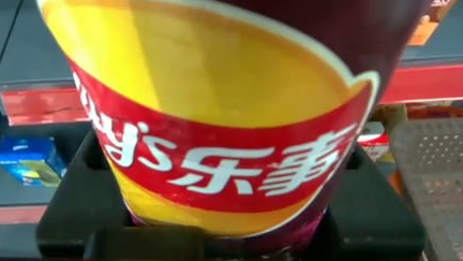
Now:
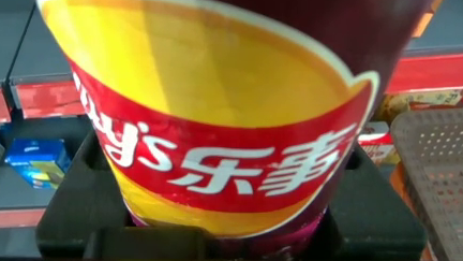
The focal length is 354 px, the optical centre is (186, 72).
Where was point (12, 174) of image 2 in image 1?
[1, 172]
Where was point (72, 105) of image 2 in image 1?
[61, 113]
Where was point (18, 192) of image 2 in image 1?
[8, 190]
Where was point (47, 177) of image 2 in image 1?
[37, 175]
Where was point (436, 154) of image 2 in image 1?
[434, 162]
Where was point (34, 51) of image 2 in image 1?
[20, 55]
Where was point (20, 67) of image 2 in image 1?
[5, 72]
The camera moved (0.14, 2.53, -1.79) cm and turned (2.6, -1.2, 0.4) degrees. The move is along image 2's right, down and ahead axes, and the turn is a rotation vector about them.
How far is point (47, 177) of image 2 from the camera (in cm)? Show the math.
Match in image 1: (37, 175)
Lens distortion: small
With the camera's turn undone = (37, 175) rotated by (-2.6, 1.2, -0.4) degrees = (44, 193)
Disparity in y = 193 - 177 = 16 px
Pixels from centre = 193 - 72 = 121 px
Depth = (focal length * move down - pixels from centre * move ahead) / disparity = (354 * 2.53 - 121 * (-1.79)) / 16 = (895.62 - (-216.59)) / 16 = 1112.21 / 16 = 69.5 cm
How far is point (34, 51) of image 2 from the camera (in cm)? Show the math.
Match in image 1: (20, 55)
Lens distortion: small
With the camera's turn undone = (20, 55) rotated by (-2.6, 1.2, -0.4) degrees = (29, 72)
Disparity in y = 72 - 51 = 21 px
Pixels from centre = 72 - 72 = 0 px
Depth = (focal length * move down - pixels from centre * move ahead) / disparity = (354 * 2.53 - 0 * (-1.79)) / 21 = (895.62 - 0) / 21 = 895.62 / 21 = 42.6 cm
